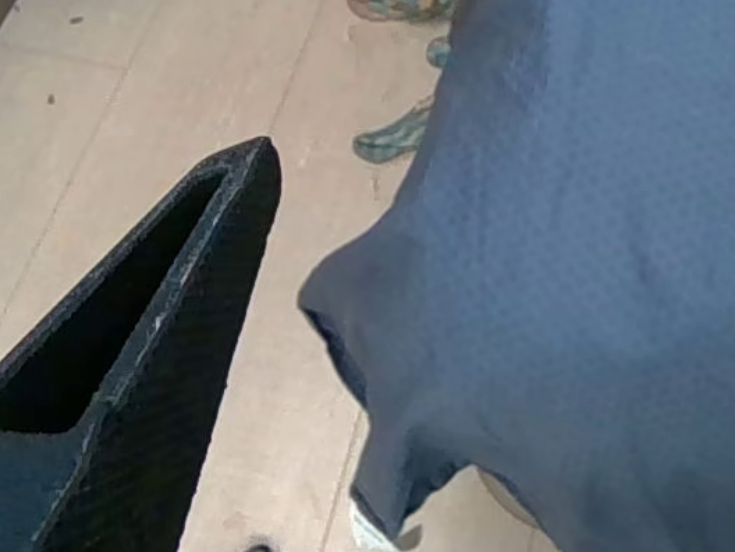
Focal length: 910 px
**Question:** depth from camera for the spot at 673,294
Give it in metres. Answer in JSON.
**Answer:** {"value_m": 0.361}

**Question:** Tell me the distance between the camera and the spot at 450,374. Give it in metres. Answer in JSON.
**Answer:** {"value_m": 0.398}

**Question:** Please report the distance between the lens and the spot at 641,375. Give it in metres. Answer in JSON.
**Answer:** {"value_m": 0.367}

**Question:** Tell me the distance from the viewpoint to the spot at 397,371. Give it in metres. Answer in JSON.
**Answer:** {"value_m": 0.419}

